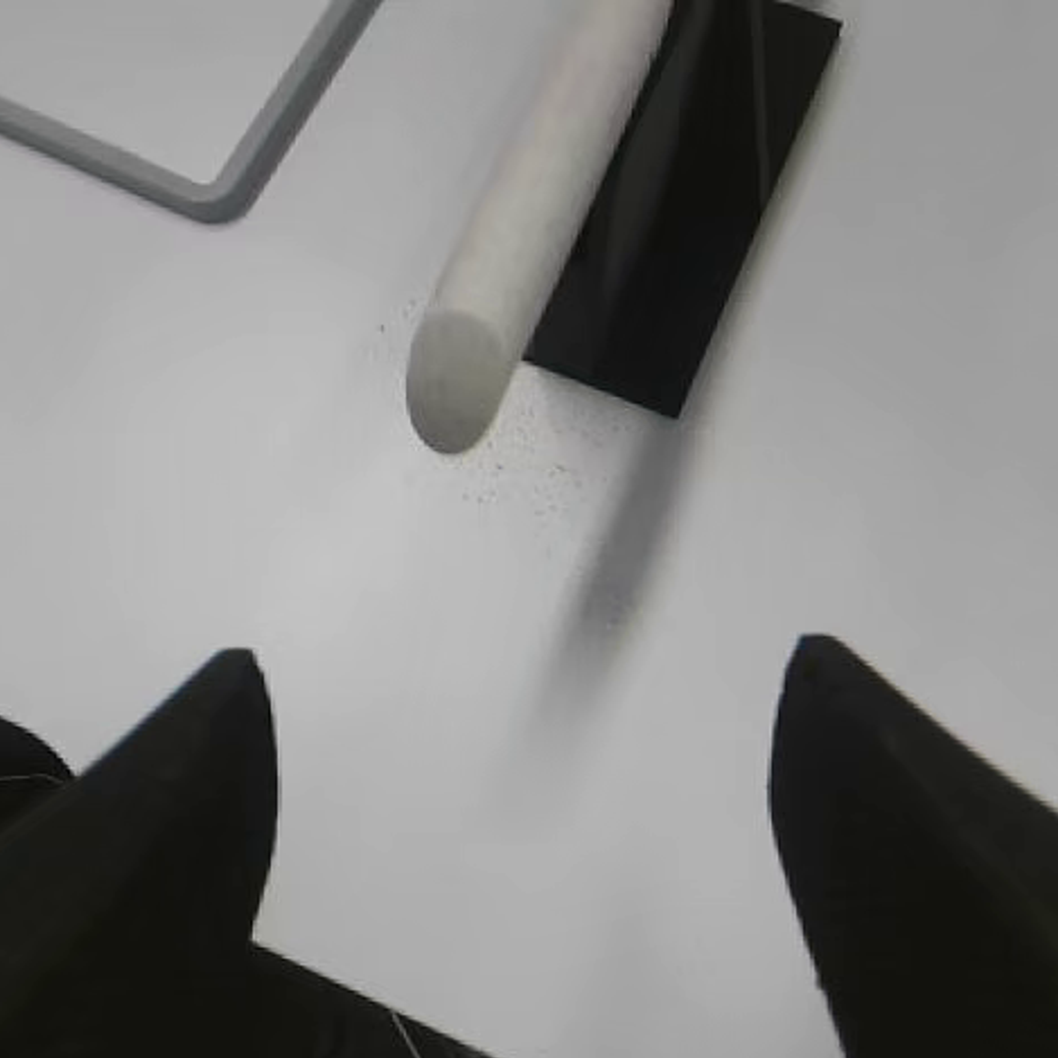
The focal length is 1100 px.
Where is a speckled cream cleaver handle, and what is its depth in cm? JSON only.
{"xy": [497, 283], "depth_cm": 19.3}
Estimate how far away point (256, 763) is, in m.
0.112
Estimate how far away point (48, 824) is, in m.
0.084
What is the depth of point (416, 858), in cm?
30.6
